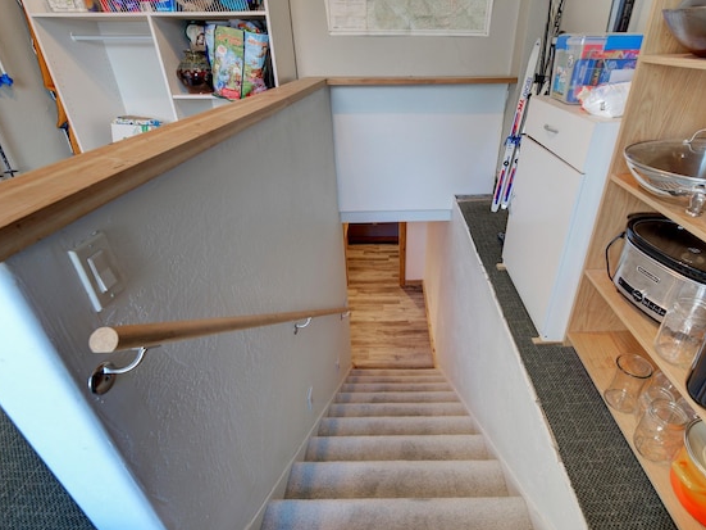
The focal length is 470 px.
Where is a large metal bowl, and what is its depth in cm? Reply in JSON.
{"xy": [698, 171], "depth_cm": 120.2}
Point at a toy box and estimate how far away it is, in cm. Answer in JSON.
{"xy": [592, 62], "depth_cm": 143.1}
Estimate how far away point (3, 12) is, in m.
2.04
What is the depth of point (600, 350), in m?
1.49
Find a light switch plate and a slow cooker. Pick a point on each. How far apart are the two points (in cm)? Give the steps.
Light switch plate: pixel (98, 270), depth: about 71.6 cm
Slow cooker: pixel (678, 268), depth: about 112.7 cm
Gap in the image plane: about 114.0 cm
Depth gap = 112.7 - 71.6 = 41.1 cm
Total distance = sqrt(gap in the image plane^2 + depth gap^2) = sqrt(114.0^2 + 41.1^2) = 121.2 cm
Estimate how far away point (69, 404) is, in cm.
70.0
